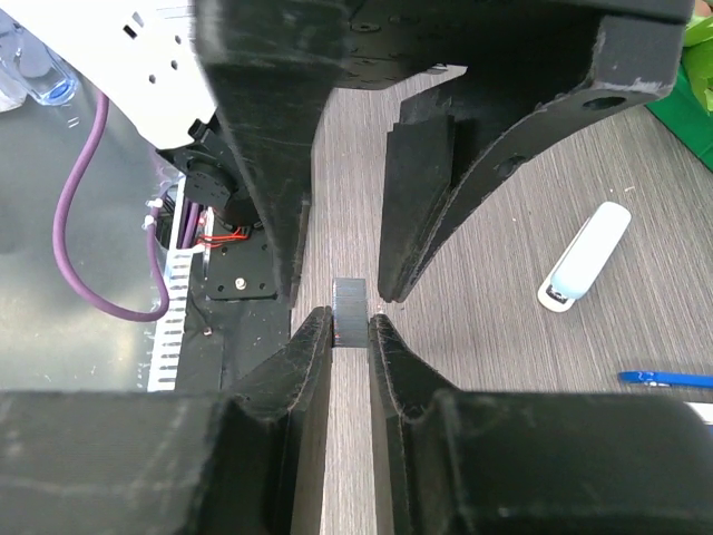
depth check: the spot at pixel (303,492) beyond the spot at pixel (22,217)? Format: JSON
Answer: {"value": false}
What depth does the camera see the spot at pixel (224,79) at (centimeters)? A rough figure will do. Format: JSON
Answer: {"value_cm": 7}
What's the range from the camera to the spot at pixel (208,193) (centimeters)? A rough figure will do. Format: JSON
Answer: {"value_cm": 34}
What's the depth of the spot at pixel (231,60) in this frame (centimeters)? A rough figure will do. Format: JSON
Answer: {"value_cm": 6}
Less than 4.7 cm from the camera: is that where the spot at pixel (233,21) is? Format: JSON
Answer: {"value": false}
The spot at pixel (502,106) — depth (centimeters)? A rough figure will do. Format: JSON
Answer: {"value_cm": 10}
